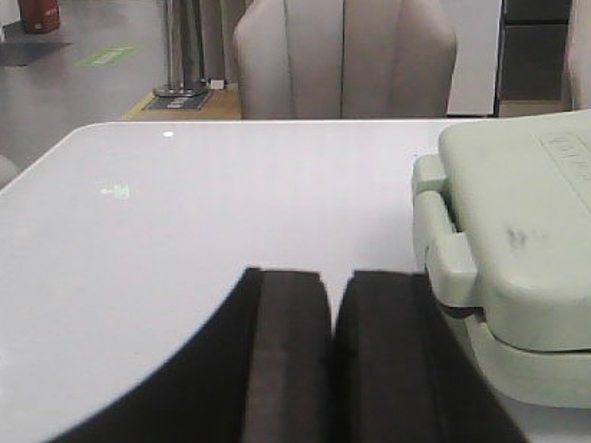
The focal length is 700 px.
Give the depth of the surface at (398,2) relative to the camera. 152.1 centimeters
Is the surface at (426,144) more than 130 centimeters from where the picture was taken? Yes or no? no
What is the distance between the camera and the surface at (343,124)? 91.6 centimeters
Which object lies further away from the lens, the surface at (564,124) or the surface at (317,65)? the surface at (317,65)
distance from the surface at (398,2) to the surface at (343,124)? 72.2 centimeters
